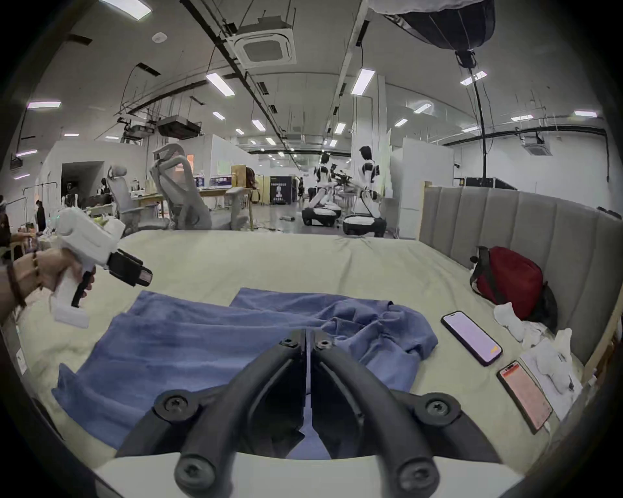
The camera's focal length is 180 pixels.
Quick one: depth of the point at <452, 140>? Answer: 537.7cm.
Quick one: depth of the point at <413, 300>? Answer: 41.3cm.
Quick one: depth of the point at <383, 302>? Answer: 34.2cm.
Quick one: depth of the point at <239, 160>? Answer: 728.3cm.
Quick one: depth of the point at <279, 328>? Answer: 29.7cm.
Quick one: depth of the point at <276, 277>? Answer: 51.1cm.
